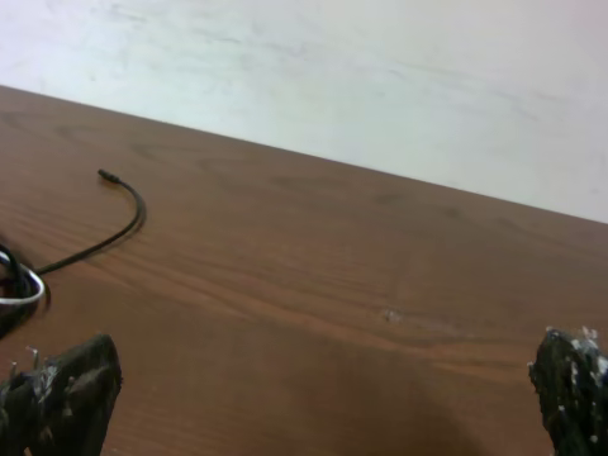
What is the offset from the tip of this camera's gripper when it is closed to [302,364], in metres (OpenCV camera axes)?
(-0.005, 0.064, 0.203)

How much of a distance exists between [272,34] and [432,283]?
383mm

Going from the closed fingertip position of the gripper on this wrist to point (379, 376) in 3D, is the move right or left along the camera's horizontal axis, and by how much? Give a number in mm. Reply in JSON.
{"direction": "right", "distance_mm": 52}

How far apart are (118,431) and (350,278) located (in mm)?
223

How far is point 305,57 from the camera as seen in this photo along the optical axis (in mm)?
553

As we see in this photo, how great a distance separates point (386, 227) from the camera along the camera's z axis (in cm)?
47.8

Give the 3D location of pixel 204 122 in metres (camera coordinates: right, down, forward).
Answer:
(-0.150, -0.161, 0.630)

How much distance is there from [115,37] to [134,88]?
7.1 centimetres

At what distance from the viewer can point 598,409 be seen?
0.072 m

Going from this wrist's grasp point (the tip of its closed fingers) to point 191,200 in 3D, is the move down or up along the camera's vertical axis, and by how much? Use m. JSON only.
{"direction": "up", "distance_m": 0.065}

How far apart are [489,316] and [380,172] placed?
29.2 centimetres

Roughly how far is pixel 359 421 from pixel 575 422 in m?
0.205

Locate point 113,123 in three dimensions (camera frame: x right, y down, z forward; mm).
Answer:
(-279, -154, 612)

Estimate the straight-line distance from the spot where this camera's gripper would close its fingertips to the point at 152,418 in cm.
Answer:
19.9

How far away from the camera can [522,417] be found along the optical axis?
0.283 metres

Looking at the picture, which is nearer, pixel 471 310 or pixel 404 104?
pixel 471 310

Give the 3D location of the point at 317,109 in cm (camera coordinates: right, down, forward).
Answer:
(2.0, -16.9, 58.4)

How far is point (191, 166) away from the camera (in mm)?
533

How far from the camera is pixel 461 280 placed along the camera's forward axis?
409 millimetres

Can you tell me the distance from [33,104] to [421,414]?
675 millimetres

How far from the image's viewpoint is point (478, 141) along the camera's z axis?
559mm

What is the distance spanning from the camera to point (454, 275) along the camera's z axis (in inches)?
16.38

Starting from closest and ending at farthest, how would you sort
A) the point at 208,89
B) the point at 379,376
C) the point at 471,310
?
the point at 379,376 < the point at 471,310 < the point at 208,89

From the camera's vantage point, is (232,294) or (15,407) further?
(232,294)

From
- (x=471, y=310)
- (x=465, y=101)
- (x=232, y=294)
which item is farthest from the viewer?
(x=465, y=101)

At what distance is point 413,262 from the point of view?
42.3cm

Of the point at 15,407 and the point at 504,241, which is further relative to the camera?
the point at 504,241
